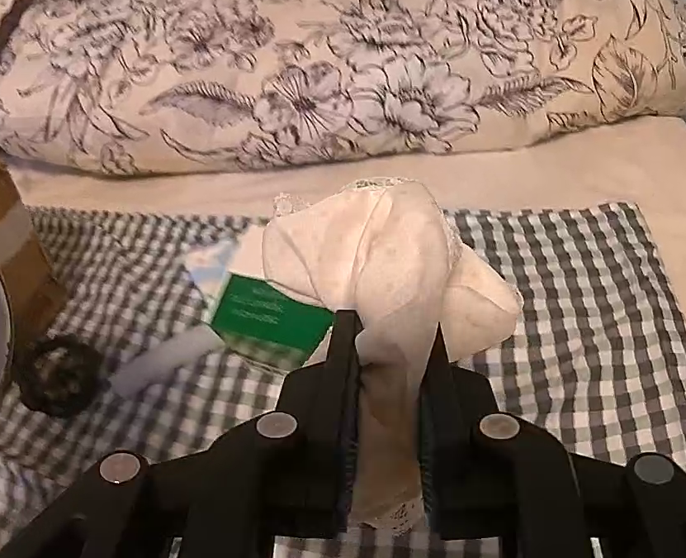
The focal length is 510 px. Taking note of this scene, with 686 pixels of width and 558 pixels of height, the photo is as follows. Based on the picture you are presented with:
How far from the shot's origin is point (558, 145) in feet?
1.72

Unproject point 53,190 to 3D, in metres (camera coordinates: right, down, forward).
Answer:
(-0.394, -0.103, 0.604)

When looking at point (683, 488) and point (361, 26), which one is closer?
point (683, 488)

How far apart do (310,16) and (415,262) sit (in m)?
0.52

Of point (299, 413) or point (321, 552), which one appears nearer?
point (299, 413)

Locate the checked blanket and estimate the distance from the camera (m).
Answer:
(560, 302), 0.353 m

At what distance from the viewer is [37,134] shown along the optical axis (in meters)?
0.55

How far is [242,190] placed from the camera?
0.54 metres

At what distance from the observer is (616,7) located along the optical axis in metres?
0.49

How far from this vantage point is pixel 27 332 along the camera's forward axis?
38.2 centimetres

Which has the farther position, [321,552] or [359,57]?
[359,57]

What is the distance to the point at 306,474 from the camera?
0.08m

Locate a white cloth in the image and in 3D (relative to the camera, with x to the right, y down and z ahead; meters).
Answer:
(386, 274), at (0.009, -0.001, 0.111)

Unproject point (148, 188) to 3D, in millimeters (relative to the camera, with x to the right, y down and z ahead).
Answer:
(-233, -101, 571)

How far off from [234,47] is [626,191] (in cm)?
44.7

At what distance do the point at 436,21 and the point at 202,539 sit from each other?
0.57m

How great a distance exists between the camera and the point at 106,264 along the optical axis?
46.3 centimetres

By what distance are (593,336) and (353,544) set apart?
0.21 m

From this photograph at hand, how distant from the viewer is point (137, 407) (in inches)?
13.76
